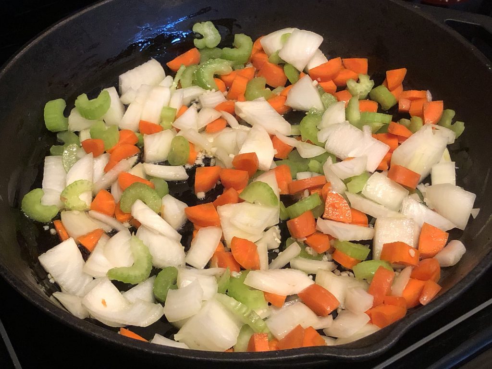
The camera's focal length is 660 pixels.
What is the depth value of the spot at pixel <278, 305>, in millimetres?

323mm

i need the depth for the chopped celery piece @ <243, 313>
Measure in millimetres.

312mm

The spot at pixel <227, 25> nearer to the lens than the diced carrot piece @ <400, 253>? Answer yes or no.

No

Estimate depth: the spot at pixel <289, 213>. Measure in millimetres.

353mm

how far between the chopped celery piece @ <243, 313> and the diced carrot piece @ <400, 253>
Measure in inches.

3.3in

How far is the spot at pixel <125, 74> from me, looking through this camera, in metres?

0.410m

